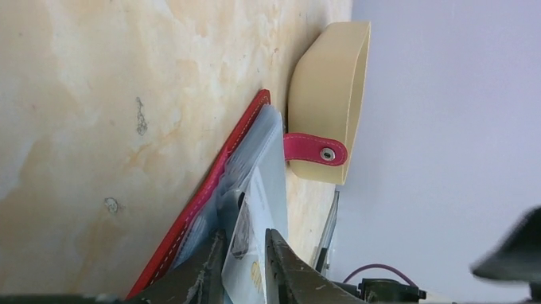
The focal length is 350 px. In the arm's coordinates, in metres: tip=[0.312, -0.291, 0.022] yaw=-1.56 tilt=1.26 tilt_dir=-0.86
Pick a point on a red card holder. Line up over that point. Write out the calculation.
Red card holder: pixel (159, 264)
Where the gripper would land: (243, 235)
Error right in the image ~ -0.046 m
Error up in the image ~ 0.004 m
Image right, in the arm's axes = (cos(yaw), sin(yaw)) = (cos(-1.56), sin(-1.56)) = (0.011, -1.000)
Image up, in the arm's axes = (-sin(yaw), cos(yaw)) = (1.000, 0.011)
Move = error right * image right + error up * image up = -0.046 * (0.011, -1.000) + 0.004 * (1.000, 0.011) = (0.003, 0.046) m
Target = tip + move = (0.312, -0.291) + (0.003, 0.046) = (0.315, -0.245) m
Length of the move = sqrt(0.003**2 + 0.046**2) = 0.046 m
Lined up before moving (within 0.02 m)? 0.046 >= 0.02, so no
